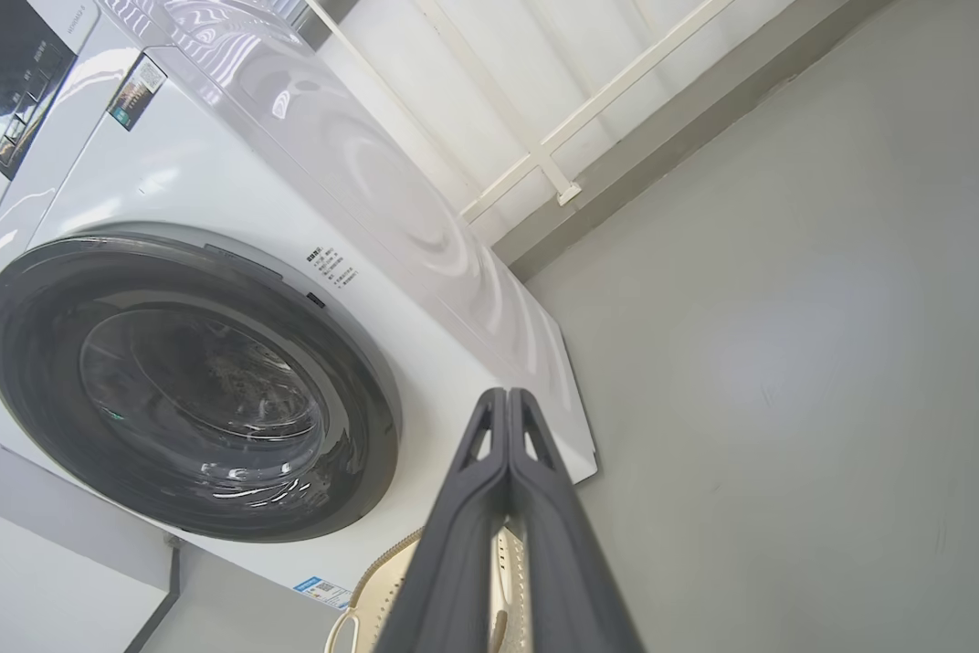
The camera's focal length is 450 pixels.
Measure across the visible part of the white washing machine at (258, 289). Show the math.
Physical size ≈ 65.1 cm
Edges: (144, 516), (354, 100)
Size in the image = sqrt((354 - 144)^2 + (516 - 100)^2) = 466 px
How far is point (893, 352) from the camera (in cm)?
47.3
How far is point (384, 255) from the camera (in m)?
0.475
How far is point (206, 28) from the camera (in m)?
0.438
